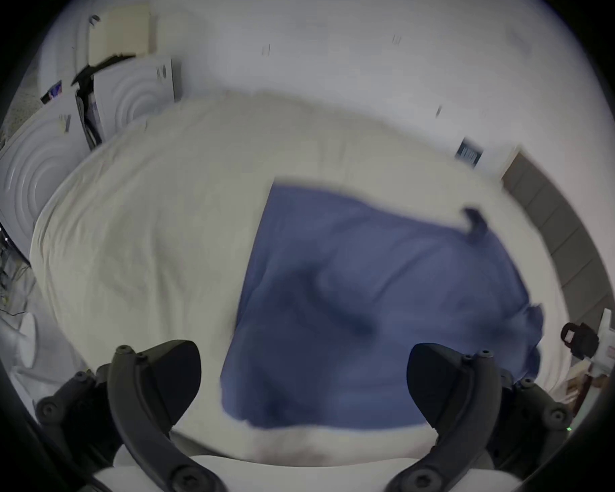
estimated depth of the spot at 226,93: 82.5 cm
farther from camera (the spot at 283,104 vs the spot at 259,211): the spot at 283,104
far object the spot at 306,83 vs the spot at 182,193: the spot at 306,83
